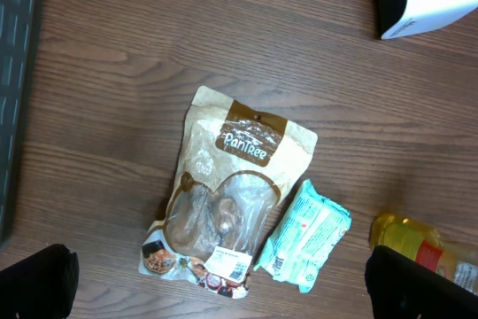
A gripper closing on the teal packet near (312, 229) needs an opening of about 2.8 in.
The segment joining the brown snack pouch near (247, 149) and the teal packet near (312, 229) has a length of 4.8 in.
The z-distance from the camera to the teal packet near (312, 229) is 13.3 in.
